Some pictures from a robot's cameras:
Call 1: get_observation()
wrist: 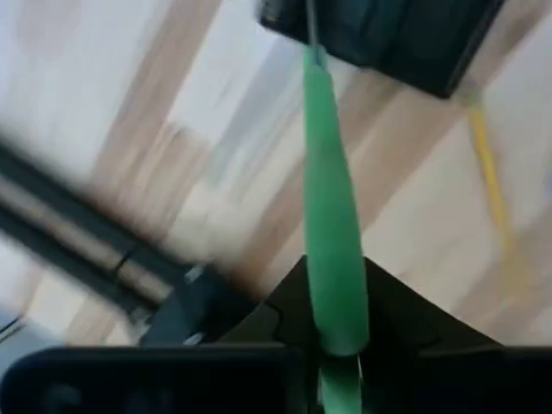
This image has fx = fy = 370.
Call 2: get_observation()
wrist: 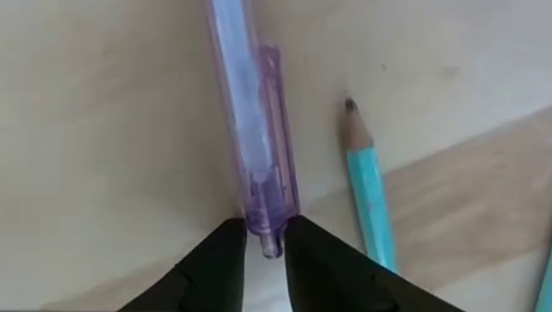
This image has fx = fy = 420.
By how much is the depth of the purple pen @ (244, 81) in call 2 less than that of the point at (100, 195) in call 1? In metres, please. 0.250 m
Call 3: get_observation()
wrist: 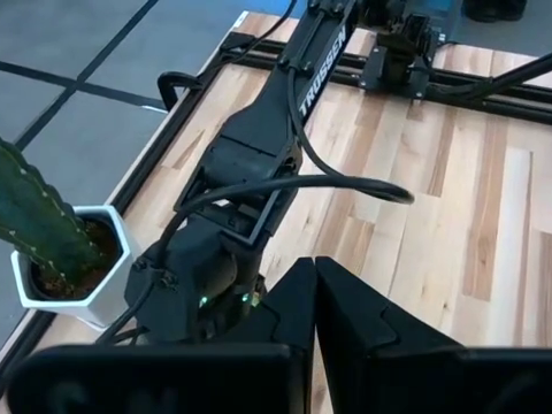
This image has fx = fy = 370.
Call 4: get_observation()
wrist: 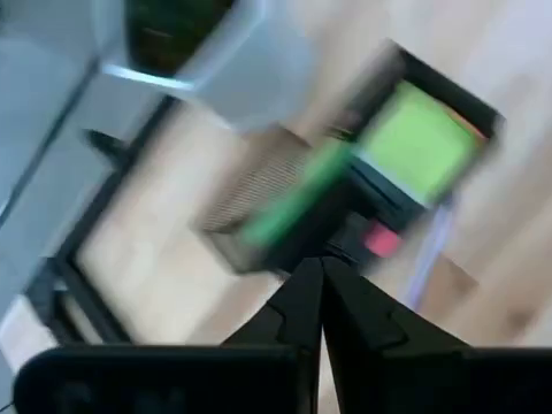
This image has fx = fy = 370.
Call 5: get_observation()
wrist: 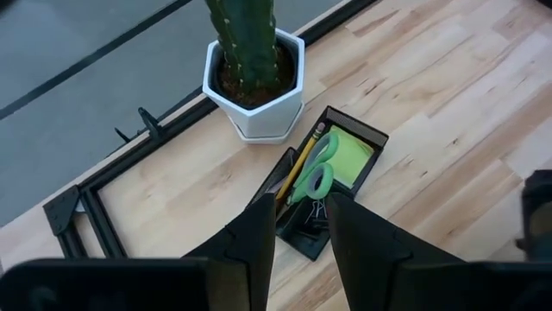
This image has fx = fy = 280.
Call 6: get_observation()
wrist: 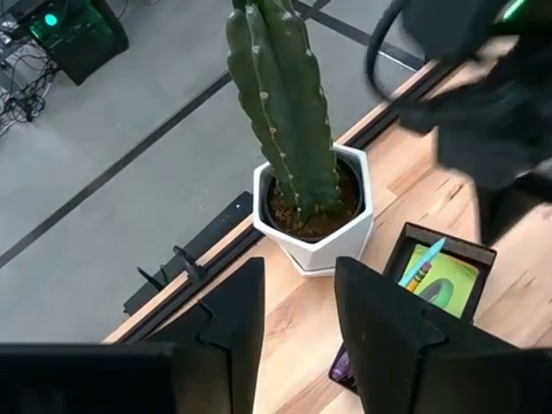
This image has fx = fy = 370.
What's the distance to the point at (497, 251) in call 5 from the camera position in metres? 0.383 m
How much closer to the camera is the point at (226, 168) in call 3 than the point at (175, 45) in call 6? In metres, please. 2.101 m
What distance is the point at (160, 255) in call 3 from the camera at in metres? 0.259 m
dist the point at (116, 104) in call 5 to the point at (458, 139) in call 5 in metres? 1.714 m
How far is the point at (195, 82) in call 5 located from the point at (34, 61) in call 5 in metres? 1.148 m
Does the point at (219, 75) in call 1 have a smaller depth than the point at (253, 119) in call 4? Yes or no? yes
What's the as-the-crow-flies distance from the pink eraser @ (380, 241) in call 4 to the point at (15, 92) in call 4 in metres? 2.475 m
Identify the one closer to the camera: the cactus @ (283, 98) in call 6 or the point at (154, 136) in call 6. the cactus @ (283, 98) in call 6
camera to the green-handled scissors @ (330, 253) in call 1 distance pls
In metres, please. 0.070 m
